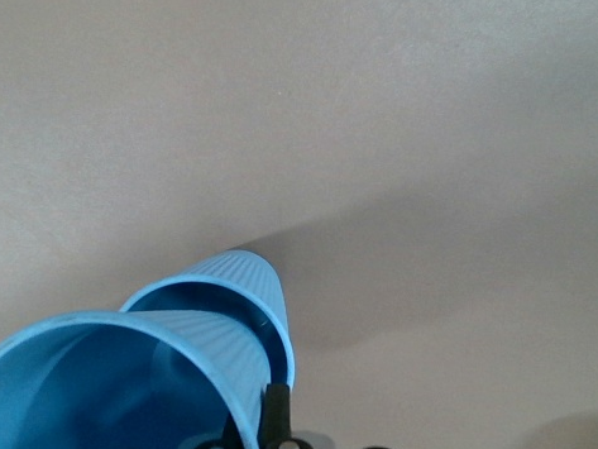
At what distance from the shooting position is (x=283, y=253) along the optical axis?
0.300m

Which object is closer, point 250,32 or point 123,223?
point 250,32

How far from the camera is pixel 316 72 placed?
0.279m

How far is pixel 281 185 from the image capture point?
0.292 metres

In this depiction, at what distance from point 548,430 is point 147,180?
0.302m

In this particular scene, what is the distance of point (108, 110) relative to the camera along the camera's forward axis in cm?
28.7

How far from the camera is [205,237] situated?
0.300 metres

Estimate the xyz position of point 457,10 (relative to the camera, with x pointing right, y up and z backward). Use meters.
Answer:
(0.087, 0.118, -0.270)

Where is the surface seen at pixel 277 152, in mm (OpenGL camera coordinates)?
(-13, 42, -288)

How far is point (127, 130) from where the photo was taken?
0.946 feet

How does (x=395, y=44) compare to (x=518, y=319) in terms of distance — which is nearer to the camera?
(x=395, y=44)

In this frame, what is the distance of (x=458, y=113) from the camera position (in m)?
0.281

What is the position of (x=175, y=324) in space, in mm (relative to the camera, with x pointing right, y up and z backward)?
(-37, -30, -144)

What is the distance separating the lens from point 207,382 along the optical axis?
0.212 m

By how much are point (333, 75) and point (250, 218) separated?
0.315 ft

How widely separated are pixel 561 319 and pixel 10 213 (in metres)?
0.348

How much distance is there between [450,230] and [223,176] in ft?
0.459

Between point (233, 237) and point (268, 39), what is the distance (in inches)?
4.58

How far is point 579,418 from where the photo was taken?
12.36 inches

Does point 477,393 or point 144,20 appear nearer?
point 144,20

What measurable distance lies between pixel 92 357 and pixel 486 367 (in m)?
0.239
